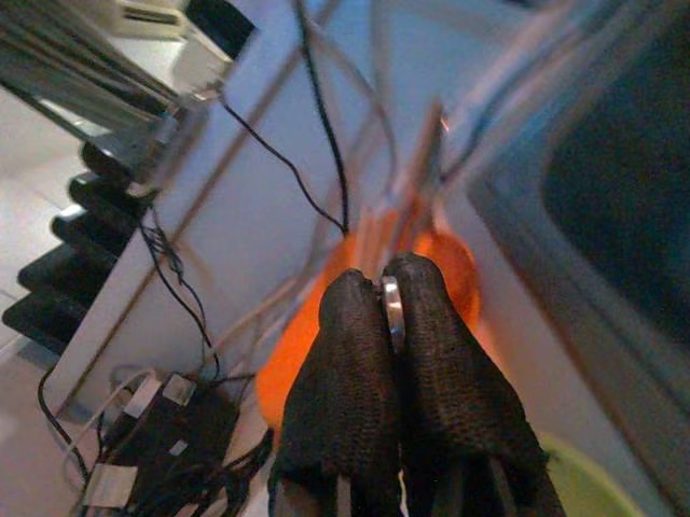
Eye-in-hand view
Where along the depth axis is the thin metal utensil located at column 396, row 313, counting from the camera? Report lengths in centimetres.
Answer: 7.7 centimetres
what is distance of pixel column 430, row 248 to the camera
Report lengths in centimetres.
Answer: 25.4 centimetres
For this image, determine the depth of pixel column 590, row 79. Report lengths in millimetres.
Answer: 335 millimetres
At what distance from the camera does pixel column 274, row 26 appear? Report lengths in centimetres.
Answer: 38.1 centimetres
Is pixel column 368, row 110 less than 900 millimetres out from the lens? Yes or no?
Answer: yes
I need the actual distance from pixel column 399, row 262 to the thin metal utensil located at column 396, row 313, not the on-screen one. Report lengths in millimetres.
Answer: 15 millimetres
